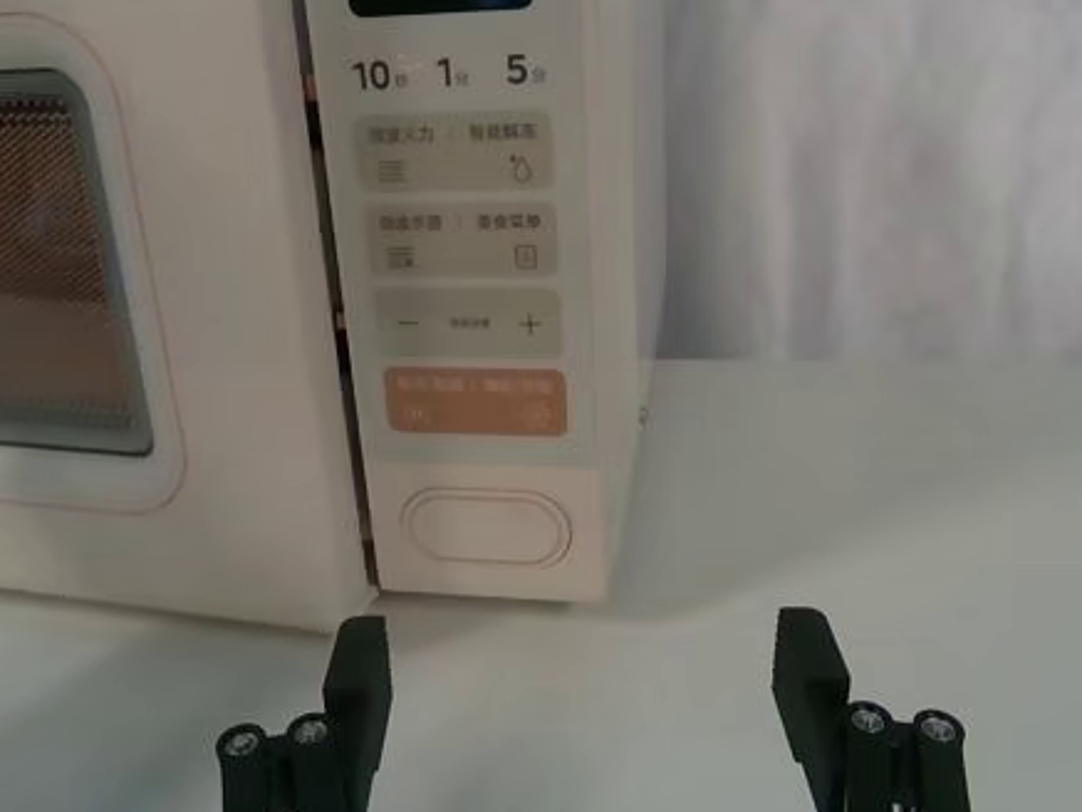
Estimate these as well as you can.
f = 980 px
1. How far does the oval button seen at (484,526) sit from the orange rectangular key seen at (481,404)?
A string stretched from the orange rectangular key to the oval button would measure 0.045m.
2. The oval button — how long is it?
The true length of the oval button, not its pixel size, is 0.057m.
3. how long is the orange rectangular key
Tip to tip, the orange rectangular key measures about 0.058m.
